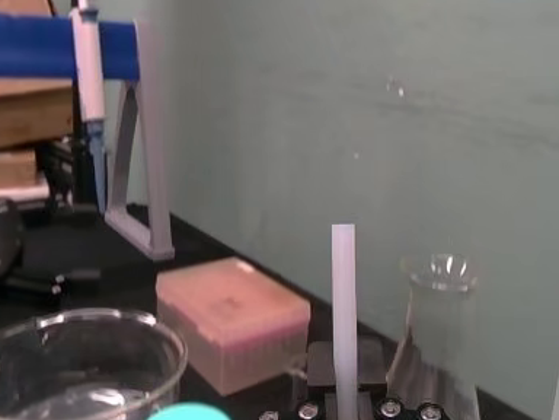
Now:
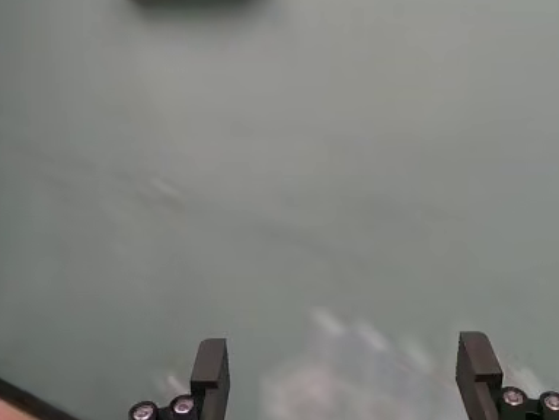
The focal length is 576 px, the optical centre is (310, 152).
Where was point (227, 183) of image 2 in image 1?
[467, 84]
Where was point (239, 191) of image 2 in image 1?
[480, 93]
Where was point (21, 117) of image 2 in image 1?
[258, 33]
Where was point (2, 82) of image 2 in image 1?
[240, 1]
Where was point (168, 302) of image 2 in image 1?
[402, 208]
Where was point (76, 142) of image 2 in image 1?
[309, 52]
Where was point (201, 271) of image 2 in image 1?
[438, 178]
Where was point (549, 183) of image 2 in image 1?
out of view
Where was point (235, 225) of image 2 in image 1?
[475, 129]
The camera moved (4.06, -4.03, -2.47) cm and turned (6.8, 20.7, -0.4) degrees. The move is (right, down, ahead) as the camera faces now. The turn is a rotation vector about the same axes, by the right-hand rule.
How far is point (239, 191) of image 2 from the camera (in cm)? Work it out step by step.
In image 1: (480, 93)
Lens distortion: small
Corrected for the turn = (480, 93) rotated by (-6.8, -20.7, 0.4) degrees = (267, 164)
Shift in x = 267 − 239 = 28 px
Pixels from centre = 267 − 310 = -43 px
Depth = (focal length × move right − pixels from centre × move ahead) ÷ shift = (576 × 4.06 − (-43) × (-2.47)) ÷ 28 = (2338.56 − 106.21) ÷ 28 = 2232.35 ÷ 28 = 79.7 cm
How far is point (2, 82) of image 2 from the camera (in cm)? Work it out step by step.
In image 1: (240, 1)
Lens distortion: small
Corrected for the turn = (240, 1) rotated by (-6.8, -20.7, 0.4) degrees = (14, 58)
Shift in y = 58 − 82 = -24 px
Pixels from centre = 58 − 152 = -94 px
Depth = (focal length × move down − pixels from centre × move ahead) ÷ shift = (576 × (-4.03) − (-94) × (-2.47)) ÷ (-24) = (-2321.28 − 232.18) ÷ (-24) = -2553.46 ÷ (-24) = 106.4 cm
